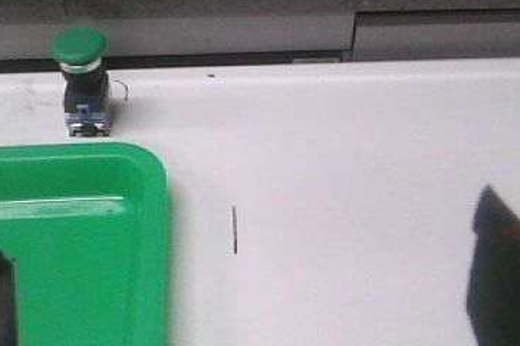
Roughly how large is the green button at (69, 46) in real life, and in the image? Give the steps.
Actual size ≈ 3.6 cm
Opposite edges: (50, 46), (104, 46)
Size in the image = 104 − 50 = 54 px
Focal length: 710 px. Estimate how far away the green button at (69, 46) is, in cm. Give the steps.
Depth = focal length × actual size ÷ size in the image = 710 × 3.6 ÷ 54 = 47.3 cm
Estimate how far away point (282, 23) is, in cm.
56.5
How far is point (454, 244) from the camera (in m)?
0.440
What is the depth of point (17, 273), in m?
0.427
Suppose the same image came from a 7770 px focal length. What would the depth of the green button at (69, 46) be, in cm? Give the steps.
Depth = focal length × actual size ÷ size in the image = 7770 × 3.6 ÷ 54 = 518.0 cm
